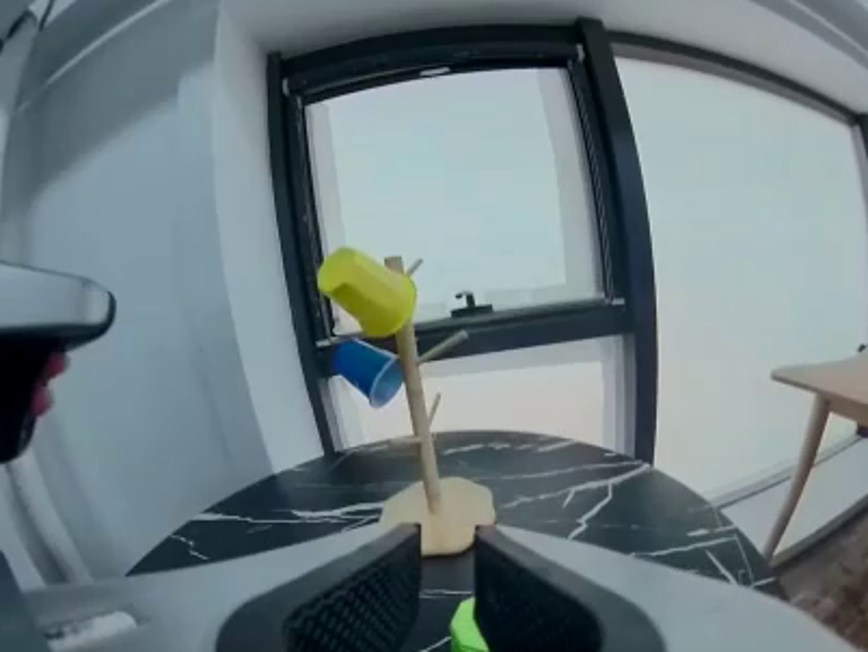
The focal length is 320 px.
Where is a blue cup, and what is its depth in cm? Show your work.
Location: (374, 370)
Opposite edges: (343, 343), (396, 393)
Apparent size = √((396 − 343)² + (393 − 343)²) = 73 px
True size ≈ 9.1 cm
Distance = focal length × true size / apparent size = 320 × 9.1 / 73 = 39.9 cm
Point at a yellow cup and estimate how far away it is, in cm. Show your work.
Location: (381, 296)
Opposite edges: (332, 253), (405, 321)
Apparent size = √((405 − 332)² + (321 − 253)²) = 100 px
True size ≈ 9.2 cm
Distance = focal length × true size / apparent size = 320 × 9.2 / 100 = 29.4 cm
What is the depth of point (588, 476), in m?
0.455
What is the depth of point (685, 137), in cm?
79.0
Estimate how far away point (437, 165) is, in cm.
83.8
